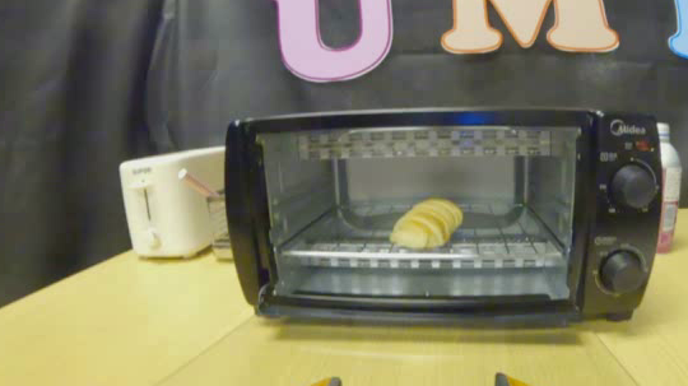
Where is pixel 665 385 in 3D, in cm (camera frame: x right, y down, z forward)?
(21.1, 15.0, 19.0)

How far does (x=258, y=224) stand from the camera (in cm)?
32.6

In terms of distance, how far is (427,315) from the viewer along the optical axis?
12.44 inches

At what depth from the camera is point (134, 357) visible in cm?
31.1

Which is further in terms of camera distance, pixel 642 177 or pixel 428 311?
pixel 428 311

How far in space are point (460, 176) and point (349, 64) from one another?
43.0 centimetres

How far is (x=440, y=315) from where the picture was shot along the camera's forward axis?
31.4 cm

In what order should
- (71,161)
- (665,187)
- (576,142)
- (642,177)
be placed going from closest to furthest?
1. (642,177)
2. (576,142)
3. (665,187)
4. (71,161)

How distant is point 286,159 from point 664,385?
1.206 ft

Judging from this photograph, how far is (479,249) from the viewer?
35.8 cm

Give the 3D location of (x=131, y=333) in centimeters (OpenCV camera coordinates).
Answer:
(-22.0, 15.2, 35.8)

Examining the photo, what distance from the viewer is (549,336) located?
0.290 metres

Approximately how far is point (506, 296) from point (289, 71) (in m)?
0.707

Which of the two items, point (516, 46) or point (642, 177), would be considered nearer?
point (642, 177)

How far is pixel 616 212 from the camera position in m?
0.258

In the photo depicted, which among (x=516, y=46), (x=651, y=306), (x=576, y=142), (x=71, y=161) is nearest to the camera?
(x=576, y=142)

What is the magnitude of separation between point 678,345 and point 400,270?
257 millimetres

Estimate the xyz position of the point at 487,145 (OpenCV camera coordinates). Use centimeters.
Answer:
(10.6, -4.2, 29.8)

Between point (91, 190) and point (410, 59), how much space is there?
76.5cm

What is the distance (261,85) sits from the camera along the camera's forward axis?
34.29 inches

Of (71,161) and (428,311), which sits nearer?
(428,311)

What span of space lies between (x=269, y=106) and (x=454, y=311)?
697mm

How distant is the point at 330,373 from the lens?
27.9 cm
